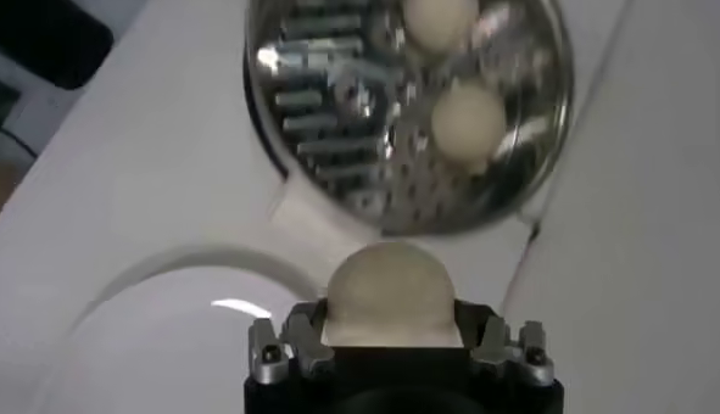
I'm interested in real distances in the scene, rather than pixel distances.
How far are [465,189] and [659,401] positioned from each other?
40.1 centimetres

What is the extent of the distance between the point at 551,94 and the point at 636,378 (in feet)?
1.273

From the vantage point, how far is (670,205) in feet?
1.690

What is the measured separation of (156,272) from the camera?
45.4cm

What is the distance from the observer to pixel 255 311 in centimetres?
47.1

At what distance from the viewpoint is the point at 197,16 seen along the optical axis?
1.606 ft

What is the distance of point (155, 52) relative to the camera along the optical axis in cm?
47.2

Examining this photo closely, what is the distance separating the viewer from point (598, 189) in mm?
547

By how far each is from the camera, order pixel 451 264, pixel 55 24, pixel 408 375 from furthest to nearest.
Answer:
1. pixel 55 24
2. pixel 451 264
3. pixel 408 375

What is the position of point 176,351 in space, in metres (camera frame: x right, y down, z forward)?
(-0.206, 0.162, 0.448)

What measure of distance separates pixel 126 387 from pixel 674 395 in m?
0.669

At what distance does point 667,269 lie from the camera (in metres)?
0.508

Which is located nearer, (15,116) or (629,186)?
(629,186)

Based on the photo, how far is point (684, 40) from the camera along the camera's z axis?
532mm

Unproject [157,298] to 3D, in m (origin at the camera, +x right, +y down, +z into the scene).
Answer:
(-0.221, 0.101, 0.439)

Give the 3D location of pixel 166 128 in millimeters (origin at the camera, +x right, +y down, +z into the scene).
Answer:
(-223, -90, 469)

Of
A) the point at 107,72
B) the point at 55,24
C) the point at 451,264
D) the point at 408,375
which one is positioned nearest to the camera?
the point at 408,375

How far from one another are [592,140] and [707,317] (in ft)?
0.924

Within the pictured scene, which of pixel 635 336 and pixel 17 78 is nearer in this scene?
pixel 635 336

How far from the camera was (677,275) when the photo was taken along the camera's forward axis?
0.508 meters

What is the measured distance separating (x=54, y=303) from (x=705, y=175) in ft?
2.598

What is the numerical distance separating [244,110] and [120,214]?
0.184 metres

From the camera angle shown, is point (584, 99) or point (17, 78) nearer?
point (584, 99)
